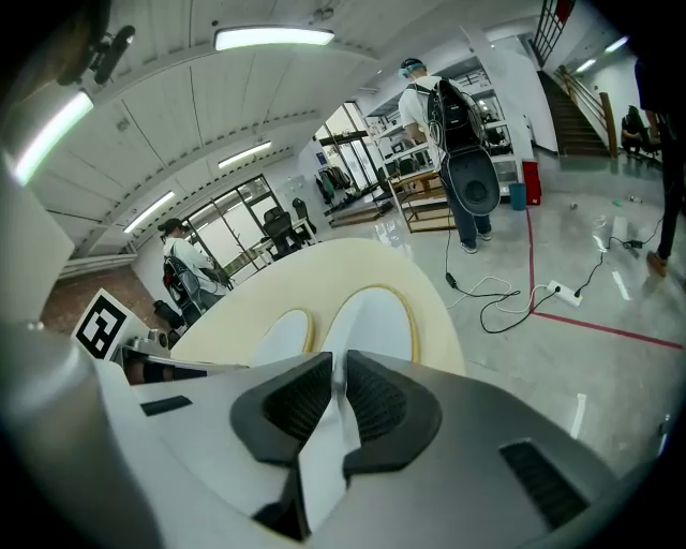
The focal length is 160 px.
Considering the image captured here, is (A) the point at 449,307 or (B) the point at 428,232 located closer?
(A) the point at 449,307

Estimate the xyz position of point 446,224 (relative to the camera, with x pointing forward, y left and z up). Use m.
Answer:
(1.660, -1.257, 0.531)

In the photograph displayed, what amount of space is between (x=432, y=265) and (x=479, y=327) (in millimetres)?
739

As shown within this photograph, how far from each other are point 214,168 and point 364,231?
3800 mm

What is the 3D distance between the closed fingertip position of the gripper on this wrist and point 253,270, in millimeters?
5079

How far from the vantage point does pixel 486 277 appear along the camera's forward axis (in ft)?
3.08

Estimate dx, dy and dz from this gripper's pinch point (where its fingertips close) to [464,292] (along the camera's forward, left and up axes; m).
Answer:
(0.852, -0.881, -0.101)

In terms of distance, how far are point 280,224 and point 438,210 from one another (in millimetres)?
2373

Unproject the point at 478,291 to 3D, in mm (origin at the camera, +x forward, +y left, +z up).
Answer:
(895, -945, -143)

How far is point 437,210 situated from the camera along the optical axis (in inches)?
77.46

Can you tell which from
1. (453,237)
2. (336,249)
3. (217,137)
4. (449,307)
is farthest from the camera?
(217,137)

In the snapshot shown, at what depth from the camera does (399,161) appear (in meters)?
2.43

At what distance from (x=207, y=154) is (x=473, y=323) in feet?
13.37

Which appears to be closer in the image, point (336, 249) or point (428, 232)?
point (336, 249)

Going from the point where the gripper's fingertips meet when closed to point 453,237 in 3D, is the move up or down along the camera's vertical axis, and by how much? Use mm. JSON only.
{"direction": "up", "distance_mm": 404}

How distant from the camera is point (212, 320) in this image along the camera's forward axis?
1.896ft

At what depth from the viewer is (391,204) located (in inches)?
138.29

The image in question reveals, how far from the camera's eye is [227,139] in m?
2.14

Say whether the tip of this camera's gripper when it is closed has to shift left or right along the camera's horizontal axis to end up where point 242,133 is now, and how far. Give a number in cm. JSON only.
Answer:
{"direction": "left", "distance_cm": 182.0}

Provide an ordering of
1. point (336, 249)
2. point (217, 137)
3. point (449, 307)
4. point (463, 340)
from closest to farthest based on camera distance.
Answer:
point (336, 249) < point (463, 340) < point (449, 307) < point (217, 137)

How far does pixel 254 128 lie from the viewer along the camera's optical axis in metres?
2.36

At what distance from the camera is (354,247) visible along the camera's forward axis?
449 millimetres

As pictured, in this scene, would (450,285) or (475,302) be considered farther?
(450,285)

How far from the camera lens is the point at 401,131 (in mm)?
2111

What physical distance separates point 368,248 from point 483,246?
4.853 ft

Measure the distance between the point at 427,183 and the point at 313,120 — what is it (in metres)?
3.14

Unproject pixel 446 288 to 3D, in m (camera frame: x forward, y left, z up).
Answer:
(1.071, -0.797, -0.141)
